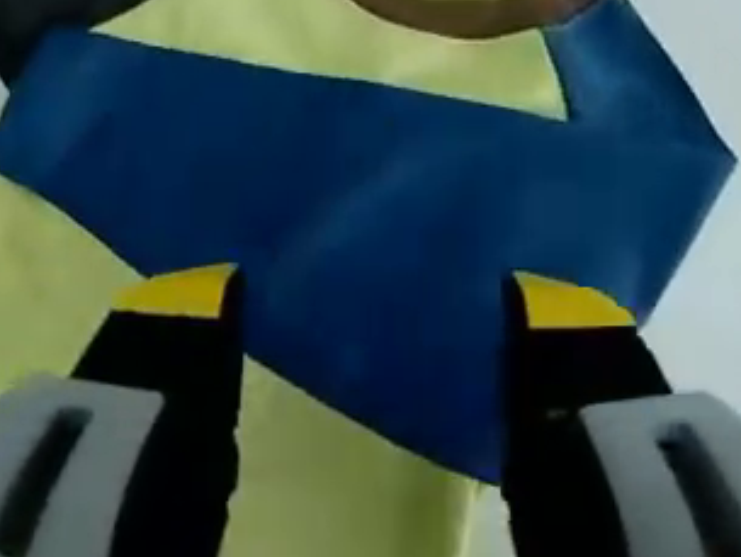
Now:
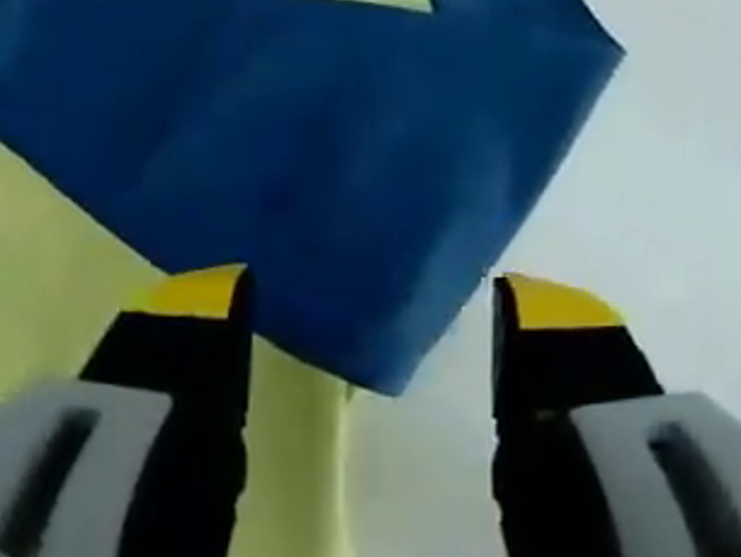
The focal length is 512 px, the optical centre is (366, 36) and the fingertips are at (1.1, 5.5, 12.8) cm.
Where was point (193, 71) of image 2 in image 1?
[308, 169]
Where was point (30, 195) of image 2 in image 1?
[107, 280]
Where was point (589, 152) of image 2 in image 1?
[701, 259]
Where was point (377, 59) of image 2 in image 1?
[510, 169]
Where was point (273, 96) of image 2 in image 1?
[401, 203]
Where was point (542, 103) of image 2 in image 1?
[667, 217]
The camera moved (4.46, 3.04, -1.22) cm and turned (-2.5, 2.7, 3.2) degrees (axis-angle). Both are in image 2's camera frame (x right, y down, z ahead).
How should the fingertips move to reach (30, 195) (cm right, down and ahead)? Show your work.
In image 1: (107, 280)
Lens distortion: too large to triangulate
Depth ~ 19.3 cm
Right of the camera ~ -15.7 cm
Down from the camera ~ 7.4 cm
Offset = (right, down, depth) - fingertips = (-15.7, 7.4, 19.3) - (1.1, 5.5, 12.8) = (-16.8, 1.9, 6.5) cm
If I closed now, would that point be between the fingertips? no
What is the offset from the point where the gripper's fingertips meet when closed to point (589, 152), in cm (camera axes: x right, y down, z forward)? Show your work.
In image 1: (701, 259)
Lens distortion: too large to triangulate
Depth ~ 17.9 cm
Right of the camera ~ 8.5 cm
Down from the camera ~ 4.4 cm
Offset = (right, down, depth) - fingertips = (8.5, 4.4, 17.9) - (1.1, 5.5, 12.8) = (7.4, -1.1, 5.1) cm
If I closed now, would that point be between the fingertips? no
